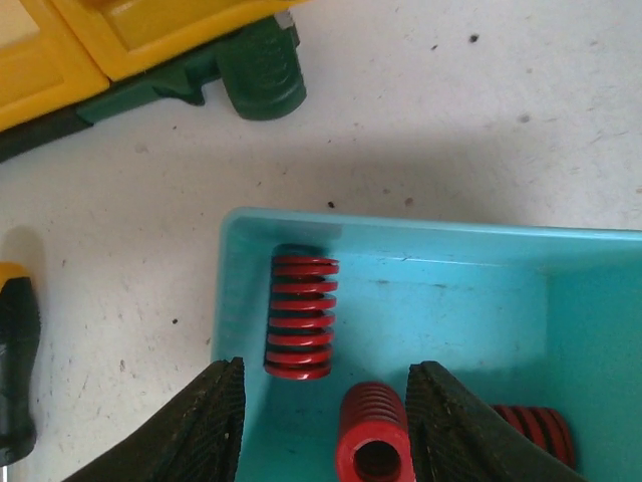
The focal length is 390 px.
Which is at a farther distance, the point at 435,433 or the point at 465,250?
the point at 465,250

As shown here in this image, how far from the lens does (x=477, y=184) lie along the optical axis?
19.2 cm

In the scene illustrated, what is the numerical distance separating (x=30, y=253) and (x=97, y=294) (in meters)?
0.045

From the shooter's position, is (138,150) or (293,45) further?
(138,150)

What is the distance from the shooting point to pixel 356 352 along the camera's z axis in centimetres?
18.7

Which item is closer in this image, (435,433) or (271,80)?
(435,433)

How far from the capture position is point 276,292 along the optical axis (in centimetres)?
16.6

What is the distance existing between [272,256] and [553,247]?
0.107 meters

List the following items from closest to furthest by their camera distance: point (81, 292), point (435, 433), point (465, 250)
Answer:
point (435, 433)
point (465, 250)
point (81, 292)

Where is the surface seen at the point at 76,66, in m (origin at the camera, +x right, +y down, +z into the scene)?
(-0.113, -0.080, 0.174)

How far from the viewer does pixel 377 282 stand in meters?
0.188

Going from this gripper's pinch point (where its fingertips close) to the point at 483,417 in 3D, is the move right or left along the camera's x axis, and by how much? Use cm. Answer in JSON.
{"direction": "right", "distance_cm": 2.5}

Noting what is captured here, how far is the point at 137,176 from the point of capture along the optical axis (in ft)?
0.676

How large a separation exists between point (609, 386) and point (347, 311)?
0.348ft

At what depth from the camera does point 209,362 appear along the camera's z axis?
0.641 feet

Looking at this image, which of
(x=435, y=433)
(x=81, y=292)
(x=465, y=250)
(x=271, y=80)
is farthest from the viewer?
(x=81, y=292)

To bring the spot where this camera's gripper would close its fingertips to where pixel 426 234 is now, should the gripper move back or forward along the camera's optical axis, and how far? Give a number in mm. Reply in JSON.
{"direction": "forward", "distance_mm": 36}

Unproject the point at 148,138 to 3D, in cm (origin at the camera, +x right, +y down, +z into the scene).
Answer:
(-9.5, -5.7, 20.7)

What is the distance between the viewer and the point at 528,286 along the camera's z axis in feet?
0.599

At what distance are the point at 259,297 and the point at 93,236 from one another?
4.42 inches

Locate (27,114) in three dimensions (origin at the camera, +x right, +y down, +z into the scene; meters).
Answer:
(-0.143, -0.062, 0.185)

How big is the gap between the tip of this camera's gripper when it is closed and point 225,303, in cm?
4.7

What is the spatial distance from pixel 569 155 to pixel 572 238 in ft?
0.307

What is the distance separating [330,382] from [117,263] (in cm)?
12.5

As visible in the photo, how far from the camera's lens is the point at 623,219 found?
185 millimetres

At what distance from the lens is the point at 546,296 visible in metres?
0.182

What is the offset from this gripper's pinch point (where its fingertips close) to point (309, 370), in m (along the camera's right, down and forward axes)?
(-0.008, 0.018, 0.066)
